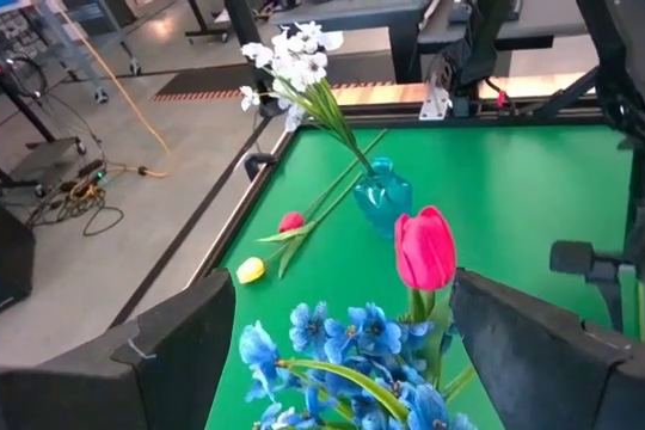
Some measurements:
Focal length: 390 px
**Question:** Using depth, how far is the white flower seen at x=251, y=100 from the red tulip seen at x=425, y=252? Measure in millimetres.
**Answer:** 404 millimetres.

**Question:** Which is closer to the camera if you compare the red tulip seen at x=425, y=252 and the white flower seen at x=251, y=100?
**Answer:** The red tulip.

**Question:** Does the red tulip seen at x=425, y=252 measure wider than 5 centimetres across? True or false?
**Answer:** False.

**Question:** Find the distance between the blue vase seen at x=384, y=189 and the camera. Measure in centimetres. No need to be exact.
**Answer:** 56 centimetres.

